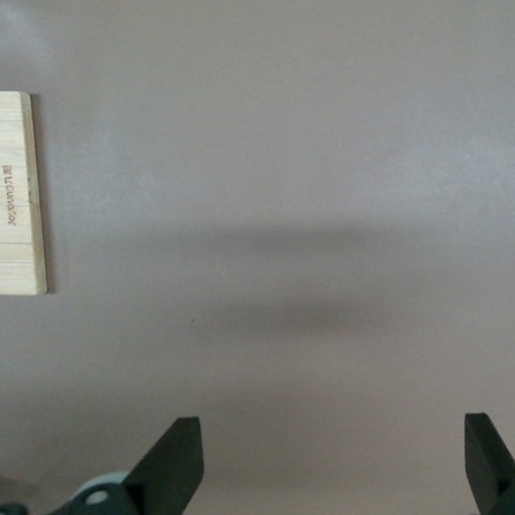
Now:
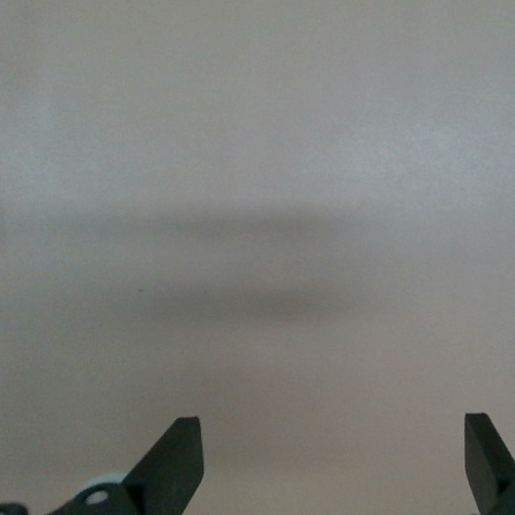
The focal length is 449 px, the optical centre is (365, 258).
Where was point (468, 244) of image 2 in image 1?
out of view
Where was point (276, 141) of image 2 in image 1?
[324, 165]
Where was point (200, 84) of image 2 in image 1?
[248, 113]
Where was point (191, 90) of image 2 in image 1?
[239, 119]
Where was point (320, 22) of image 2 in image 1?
[366, 42]
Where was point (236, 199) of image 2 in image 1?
[285, 226]
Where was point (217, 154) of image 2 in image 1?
[266, 181]
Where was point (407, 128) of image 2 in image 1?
[460, 146]
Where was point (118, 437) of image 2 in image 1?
hidden
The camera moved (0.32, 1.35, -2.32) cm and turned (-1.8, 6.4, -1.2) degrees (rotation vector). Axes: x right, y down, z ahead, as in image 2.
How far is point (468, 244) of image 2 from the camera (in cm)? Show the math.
Match in image 1: out of view, so can't triangulate
Estimated depth: about 54.3 cm
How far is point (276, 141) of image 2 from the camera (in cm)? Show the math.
Match in image 1: (324, 165)
Lens distortion: small
With the camera's turn undone = (324, 165) rotated by (1.8, -6.4, 1.2) degrees = (274, 147)
Shift in y = 147 - 141 = 6 px, too small to triangulate
Estimated depth: about 51.9 cm
